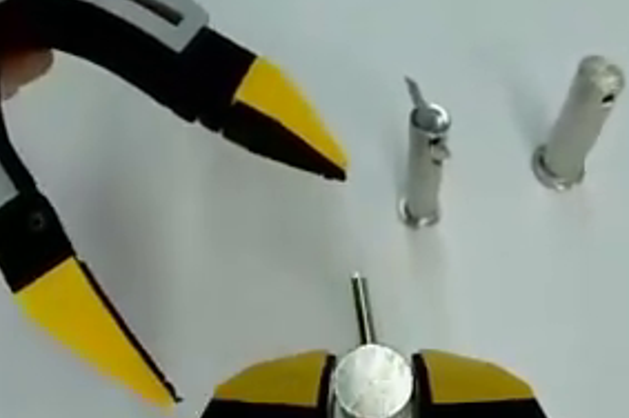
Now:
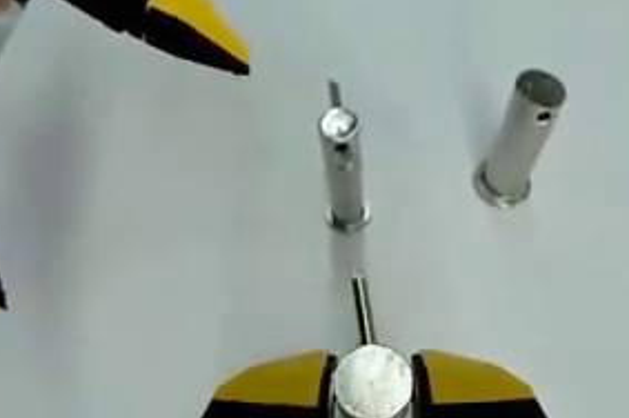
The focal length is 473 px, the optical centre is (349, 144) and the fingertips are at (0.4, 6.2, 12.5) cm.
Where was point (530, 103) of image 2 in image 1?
[593, 87]
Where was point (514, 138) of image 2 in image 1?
[574, 123]
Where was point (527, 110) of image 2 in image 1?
[590, 94]
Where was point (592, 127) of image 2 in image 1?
out of view
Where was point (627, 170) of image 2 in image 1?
out of view
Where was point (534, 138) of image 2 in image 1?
[595, 121]
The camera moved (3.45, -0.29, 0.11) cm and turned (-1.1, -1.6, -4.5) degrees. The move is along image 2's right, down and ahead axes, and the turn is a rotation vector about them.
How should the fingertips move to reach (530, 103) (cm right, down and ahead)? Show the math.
Same point in image 1: (593, 87)
Lens distortion: too large to triangulate
Depth ≈ 15.4 cm
Right of the camera ≈ 6.2 cm
Down from the camera ≈ -1.4 cm
Offset = (right, down, depth) - fingertips = (6.2, -1.4, 15.4) - (0.4, 6.2, 12.5) = (5.8, -7.6, 2.9) cm
Would the fingertips close on that exact spot? no
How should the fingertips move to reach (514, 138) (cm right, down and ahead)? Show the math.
Same point in image 1: (574, 123)
Lens distortion: too large to triangulate
Depth ≈ 17.0 cm
Right of the camera ≈ 6.2 cm
Down from the camera ≈ -0.2 cm
Offset = (right, down, depth) - fingertips = (6.2, -0.2, 17.0) - (0.4, 6.2, 12.5) = (5.8, -6.4, 4.5) cm
Would the fingertips close on that exact spot? no
